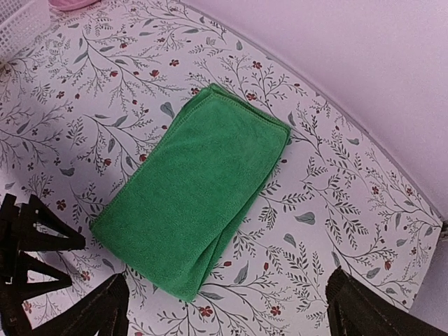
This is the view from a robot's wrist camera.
How far away is the green towel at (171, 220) from the hand's fingertips?
I estimate 20.1 centimetres.
